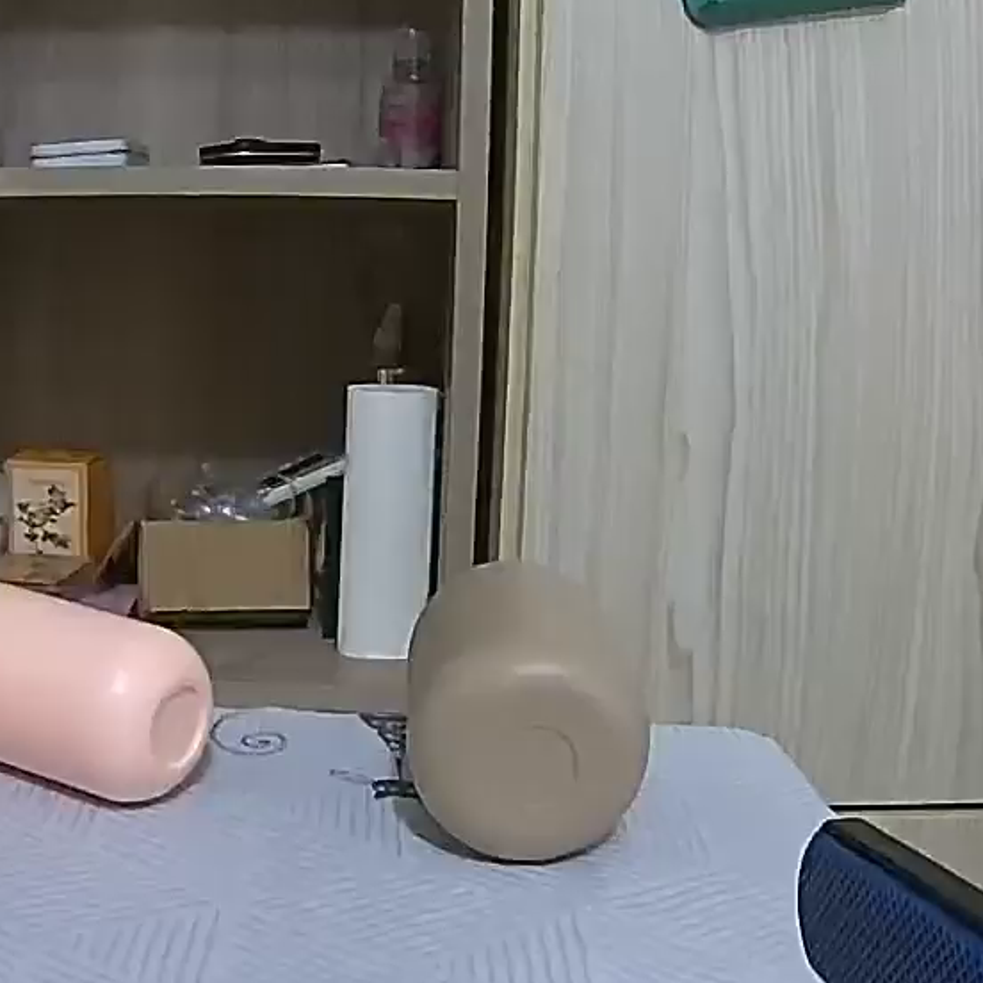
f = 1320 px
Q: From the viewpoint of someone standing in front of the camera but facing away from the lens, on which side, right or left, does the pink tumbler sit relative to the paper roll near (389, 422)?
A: left
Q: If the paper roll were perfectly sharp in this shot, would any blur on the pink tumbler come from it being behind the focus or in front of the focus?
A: in front of the focus
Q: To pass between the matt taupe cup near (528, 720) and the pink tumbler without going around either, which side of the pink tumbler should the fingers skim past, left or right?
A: right
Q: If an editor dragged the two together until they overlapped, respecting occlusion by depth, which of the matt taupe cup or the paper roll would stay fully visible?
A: the matt taupe cup
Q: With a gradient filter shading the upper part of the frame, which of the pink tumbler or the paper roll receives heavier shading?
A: the paper roll
